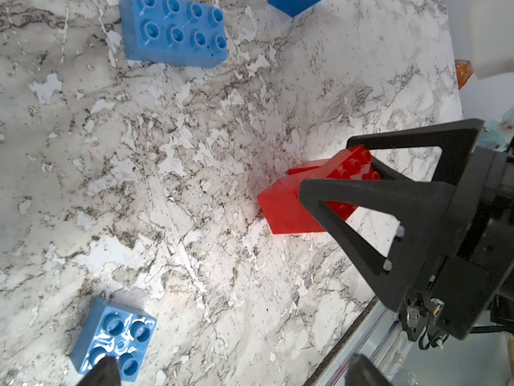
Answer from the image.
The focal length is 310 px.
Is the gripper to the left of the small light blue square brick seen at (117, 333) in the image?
nope
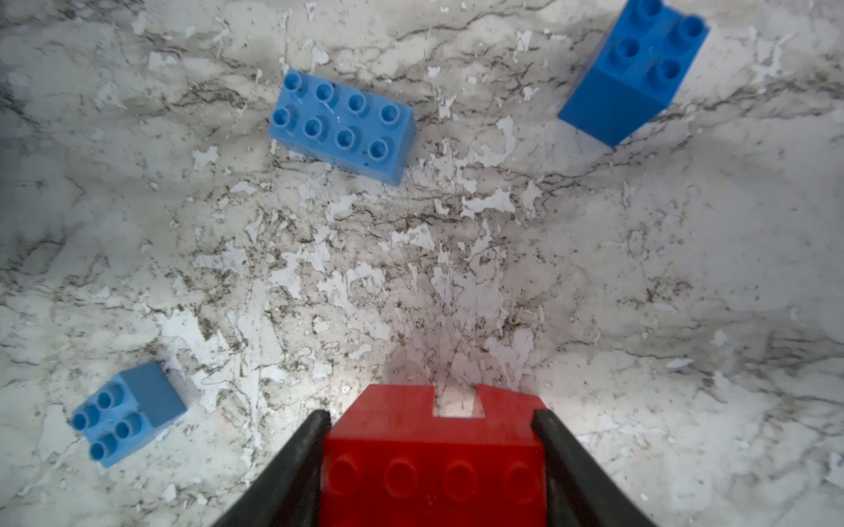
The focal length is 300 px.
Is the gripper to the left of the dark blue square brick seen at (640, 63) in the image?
yep
